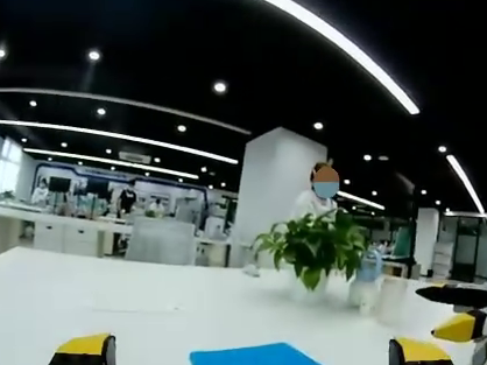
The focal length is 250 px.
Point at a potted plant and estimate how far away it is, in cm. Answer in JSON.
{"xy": [323, 244], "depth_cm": 75.1}
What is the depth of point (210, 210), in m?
4.96
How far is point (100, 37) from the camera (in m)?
1.67
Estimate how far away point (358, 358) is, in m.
0.41
